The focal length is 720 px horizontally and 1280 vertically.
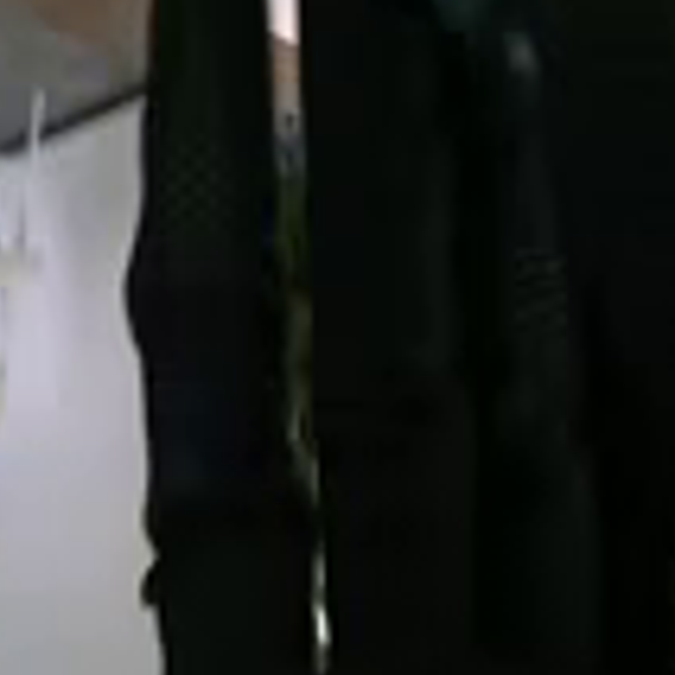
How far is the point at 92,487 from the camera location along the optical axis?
305.8 cm

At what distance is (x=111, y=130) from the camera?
295.3 centimetres

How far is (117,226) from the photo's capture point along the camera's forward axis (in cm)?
296.0

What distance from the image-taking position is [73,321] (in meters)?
3.063

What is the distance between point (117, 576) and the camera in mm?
3027

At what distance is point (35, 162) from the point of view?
3.110 metres

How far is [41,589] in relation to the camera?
10.447ft

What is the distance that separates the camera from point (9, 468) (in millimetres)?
3225
